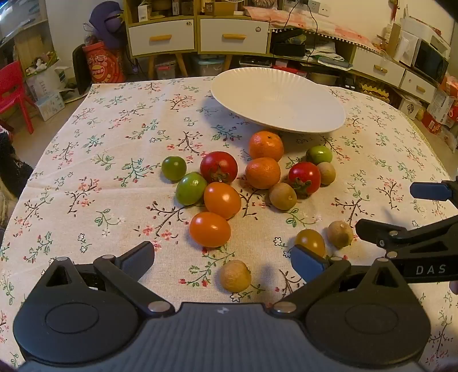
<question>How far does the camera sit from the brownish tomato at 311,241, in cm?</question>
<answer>16.9 cm</answer>
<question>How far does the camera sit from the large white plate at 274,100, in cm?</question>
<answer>33.8 cm</answer>
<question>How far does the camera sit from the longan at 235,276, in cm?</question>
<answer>15.3 cm</answer>
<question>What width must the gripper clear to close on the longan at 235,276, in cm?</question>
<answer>2.5 cm</answer>
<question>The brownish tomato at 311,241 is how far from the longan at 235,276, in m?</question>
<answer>0.071 m</answer>
